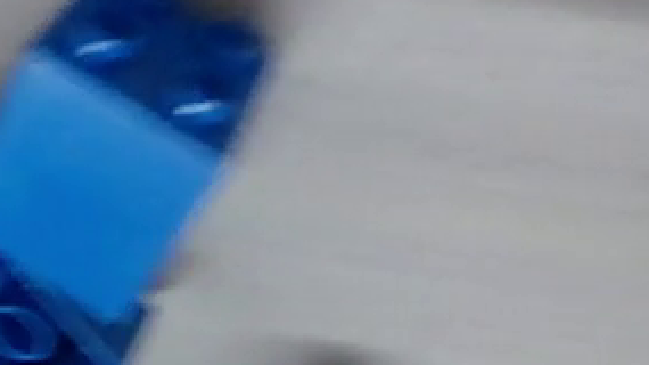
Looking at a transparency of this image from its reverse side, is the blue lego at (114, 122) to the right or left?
Right
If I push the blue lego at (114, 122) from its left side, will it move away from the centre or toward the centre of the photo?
Toward the centre
